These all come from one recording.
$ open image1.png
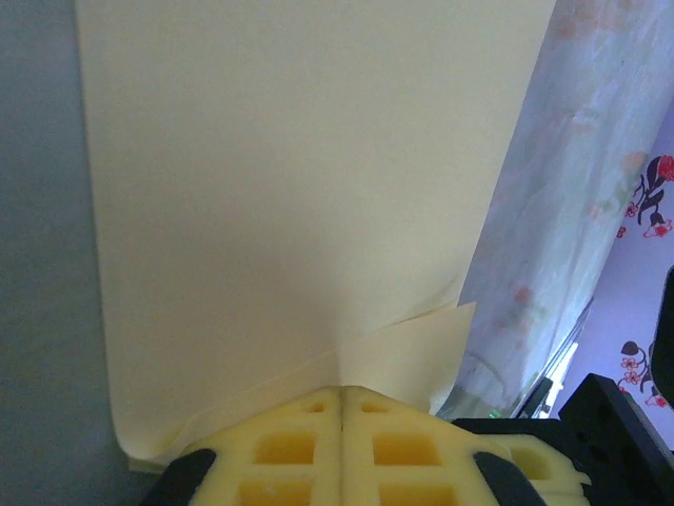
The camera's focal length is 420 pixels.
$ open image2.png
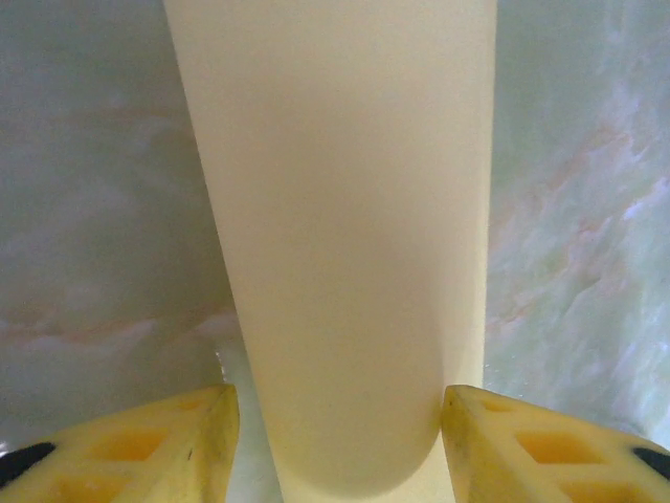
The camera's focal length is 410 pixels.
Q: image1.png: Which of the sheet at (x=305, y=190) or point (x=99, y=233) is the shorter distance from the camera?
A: Between the sheet at (x=305, y=190) and point (x=99, y=233), the one that comes first in depth is point (x=99, y=233).
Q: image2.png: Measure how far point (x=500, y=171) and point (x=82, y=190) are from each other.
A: The estimated distance from point (x=82, y=190) to point (x=500, y=171) is 11.1cm.
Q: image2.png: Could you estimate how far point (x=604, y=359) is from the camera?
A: Measured from the camera, point (x=604, y=359) is 20.5cm away.
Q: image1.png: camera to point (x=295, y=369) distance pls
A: The z-distance from the camera to point (x=295, y=369) is 8.0cm.
